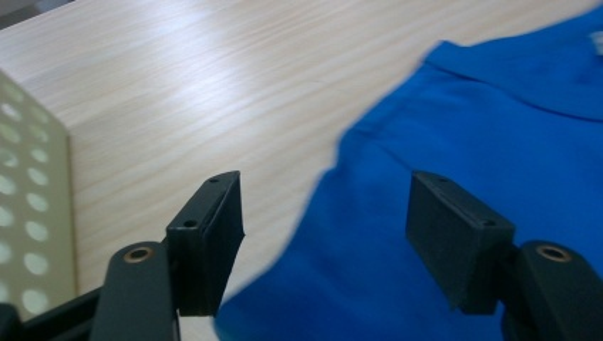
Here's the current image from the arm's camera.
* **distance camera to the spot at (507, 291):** 6.3cm.
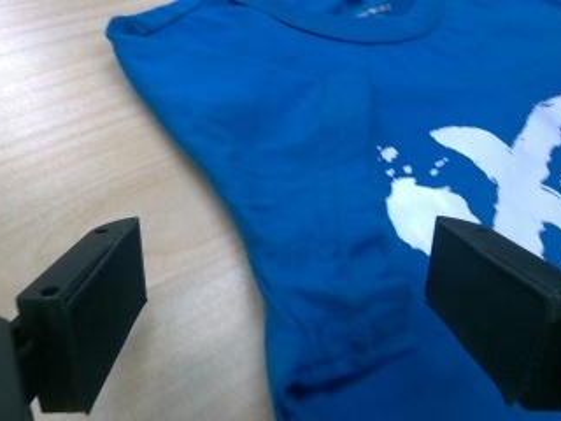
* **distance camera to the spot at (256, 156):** 13.8cm.
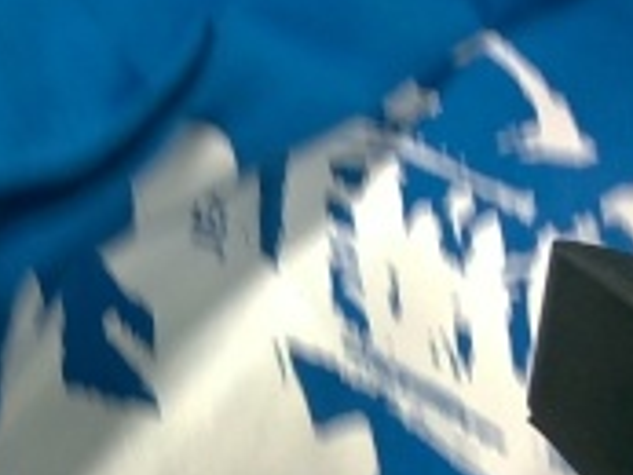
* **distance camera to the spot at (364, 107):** 17.9cm.
